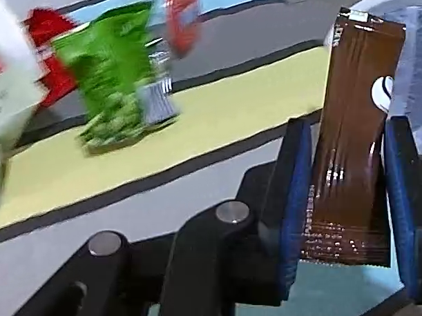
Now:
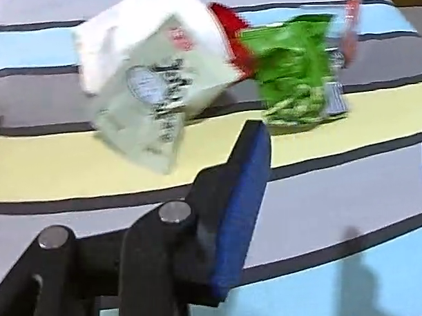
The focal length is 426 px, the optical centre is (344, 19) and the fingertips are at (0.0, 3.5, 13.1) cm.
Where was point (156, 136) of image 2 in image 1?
out of view
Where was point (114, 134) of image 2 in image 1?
out of view
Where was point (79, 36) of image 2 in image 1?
out of view
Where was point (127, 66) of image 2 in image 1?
out of view
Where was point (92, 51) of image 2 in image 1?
out of view
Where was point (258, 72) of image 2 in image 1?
[79, 83]
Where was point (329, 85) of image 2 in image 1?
[144, 90]
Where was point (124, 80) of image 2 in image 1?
out of view
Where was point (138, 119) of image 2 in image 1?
out of view
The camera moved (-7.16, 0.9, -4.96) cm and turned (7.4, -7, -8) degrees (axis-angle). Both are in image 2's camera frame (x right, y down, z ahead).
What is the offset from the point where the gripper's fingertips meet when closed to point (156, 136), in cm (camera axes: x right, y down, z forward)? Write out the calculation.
Match in image 1: out of view, so can't triangulate
Estimated depth ~ 20.0 cm
Right of the camera ~ -9.8 cm
Down from the camera ~ 6.0 cm
From the fingertips = (right, down, depth) - fingertips = (-9.8, 6.0, 20.0) - (0.0, 3.5, 13.1) = (-9.8, 2.5, 6.9) cm
Between the fingers? no
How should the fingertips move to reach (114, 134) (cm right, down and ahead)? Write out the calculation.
Match in image 1: out of view, so can't triangulate
Estimated depth ~ 19.1 cm
Right of the camera ~ -11.9 cm
Down from the camera ~ 6.0 cm
From the fingertips = (right, down, depth) - fingertips = (-11.9, 6.0, 19.1) - (0.0, 3.5, 13.1) = (-11.9, 2.5, 6.0) cm
Between the fingers? no
